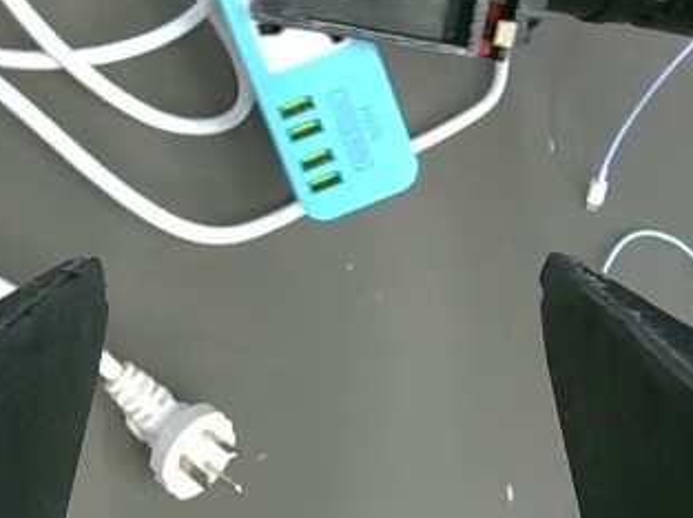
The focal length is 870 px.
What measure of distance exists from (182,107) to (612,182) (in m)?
0.272

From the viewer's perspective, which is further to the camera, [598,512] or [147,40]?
[147,40]

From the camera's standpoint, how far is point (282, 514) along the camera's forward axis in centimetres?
37.2

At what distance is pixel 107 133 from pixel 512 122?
0.228 metres

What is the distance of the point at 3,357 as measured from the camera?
4.10 inches

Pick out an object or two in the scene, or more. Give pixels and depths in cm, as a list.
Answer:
- loose plug [182, 448]: 31.9 cm
- teal power strip [335, 125]: 32.5 cm

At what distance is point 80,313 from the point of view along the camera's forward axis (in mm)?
136

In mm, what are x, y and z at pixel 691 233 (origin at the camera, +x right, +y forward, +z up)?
(215, 547, 17)

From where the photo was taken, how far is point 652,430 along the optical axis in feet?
0.336

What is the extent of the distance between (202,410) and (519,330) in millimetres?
194

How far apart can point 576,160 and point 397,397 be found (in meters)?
0.182

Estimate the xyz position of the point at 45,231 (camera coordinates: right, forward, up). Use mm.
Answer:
(-114, 324, 11)

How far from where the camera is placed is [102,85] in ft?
1.070

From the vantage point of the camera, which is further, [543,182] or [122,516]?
[543,182]

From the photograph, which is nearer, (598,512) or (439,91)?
(598,512)

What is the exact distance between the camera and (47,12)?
1.079ft

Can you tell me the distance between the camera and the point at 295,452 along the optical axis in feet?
1.238

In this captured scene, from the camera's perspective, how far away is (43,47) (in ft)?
1.033
